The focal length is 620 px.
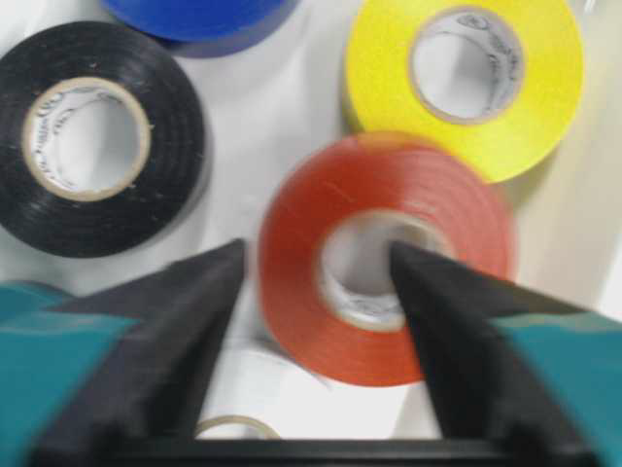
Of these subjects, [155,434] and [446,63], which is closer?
[155,434]

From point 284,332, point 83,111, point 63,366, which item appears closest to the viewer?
point 63,366

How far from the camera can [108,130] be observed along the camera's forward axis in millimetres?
199

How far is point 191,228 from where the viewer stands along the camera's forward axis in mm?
201

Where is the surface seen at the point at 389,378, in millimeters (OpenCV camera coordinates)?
(24, 41, 170)

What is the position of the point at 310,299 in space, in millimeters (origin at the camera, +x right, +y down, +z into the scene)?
(3, 19, 170)

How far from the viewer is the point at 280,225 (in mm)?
169

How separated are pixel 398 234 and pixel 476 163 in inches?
1.36

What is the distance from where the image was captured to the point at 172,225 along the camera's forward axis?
0.187 metres

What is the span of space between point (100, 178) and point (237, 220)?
0.046 meters

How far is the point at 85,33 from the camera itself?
0.180 m

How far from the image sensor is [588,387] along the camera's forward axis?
0.292 feet

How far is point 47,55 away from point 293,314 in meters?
0.104

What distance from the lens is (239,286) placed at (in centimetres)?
16.2

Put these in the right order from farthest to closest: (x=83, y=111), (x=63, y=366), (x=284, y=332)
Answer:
(x=83, y=111) → (x=284, y=332) → (x=63, y=366)

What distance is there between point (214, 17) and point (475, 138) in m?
0.087

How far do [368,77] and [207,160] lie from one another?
55mm

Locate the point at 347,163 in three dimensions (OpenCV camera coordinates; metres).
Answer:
(0.013, -0.018, 0.166)

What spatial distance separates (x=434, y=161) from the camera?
0.165 metres

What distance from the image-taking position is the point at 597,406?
0.089 meters

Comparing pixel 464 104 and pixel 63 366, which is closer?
pixel 63 366

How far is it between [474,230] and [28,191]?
127 millimetres

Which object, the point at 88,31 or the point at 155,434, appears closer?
the point at 155,434
